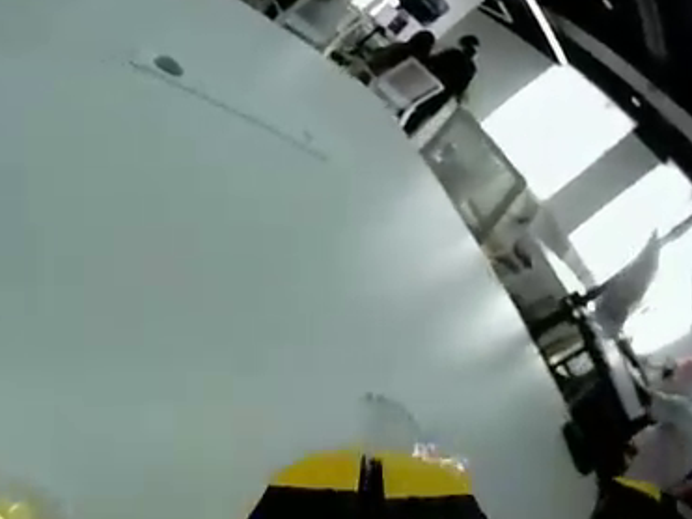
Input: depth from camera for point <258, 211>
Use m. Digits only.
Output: 0.329
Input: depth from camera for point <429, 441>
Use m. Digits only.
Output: 0.294
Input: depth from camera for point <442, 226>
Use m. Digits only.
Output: 0.715
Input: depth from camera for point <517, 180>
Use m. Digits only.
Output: 1.429
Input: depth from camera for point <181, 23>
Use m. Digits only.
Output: 0.462
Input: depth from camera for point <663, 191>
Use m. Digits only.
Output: 3.424
